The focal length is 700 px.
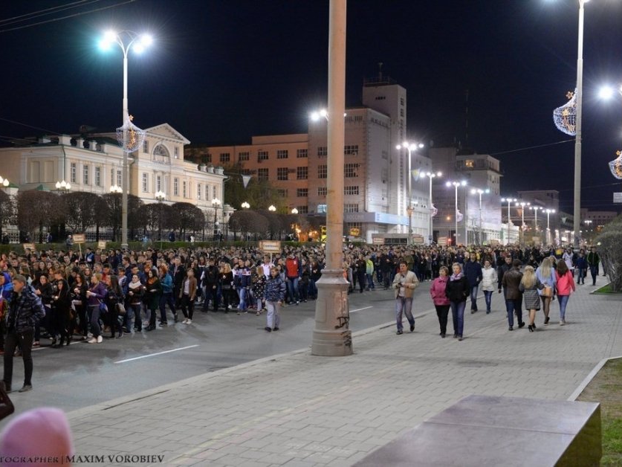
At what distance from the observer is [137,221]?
5800 centimetres

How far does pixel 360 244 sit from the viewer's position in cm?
6524

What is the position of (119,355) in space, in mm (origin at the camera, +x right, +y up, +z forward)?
(-3600, -2296, 13194)

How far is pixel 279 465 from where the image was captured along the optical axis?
19.4ft

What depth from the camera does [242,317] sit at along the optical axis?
20009 mm

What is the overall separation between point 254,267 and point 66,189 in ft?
132

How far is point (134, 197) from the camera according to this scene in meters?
59.6

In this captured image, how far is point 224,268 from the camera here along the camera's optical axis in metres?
21.4

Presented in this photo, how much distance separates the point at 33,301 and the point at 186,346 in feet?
14.9

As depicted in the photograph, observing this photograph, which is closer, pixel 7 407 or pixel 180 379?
pixel 7 407

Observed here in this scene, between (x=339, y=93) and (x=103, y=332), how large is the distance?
336 inches

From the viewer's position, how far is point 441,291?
49.8ft

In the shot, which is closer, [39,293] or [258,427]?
[258,427]

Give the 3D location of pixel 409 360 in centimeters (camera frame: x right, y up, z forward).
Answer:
(169, -217, 1194)

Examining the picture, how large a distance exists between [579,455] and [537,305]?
39.6 feet

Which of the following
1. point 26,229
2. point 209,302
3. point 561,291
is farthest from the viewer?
point 26,229

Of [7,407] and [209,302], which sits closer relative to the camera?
[7,407]

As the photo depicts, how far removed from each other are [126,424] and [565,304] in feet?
41.9

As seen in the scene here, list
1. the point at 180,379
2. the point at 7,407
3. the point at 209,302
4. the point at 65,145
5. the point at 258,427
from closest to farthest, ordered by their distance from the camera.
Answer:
the point at 7,407, the point at 258,427, the point at 180,379, the point at 209,302, the point at 65,145

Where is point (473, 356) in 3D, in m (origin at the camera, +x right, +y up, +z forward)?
(2.87, -2.17, 12.26)

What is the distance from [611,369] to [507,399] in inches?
212

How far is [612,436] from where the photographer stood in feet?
21.9

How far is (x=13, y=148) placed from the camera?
69623 mm
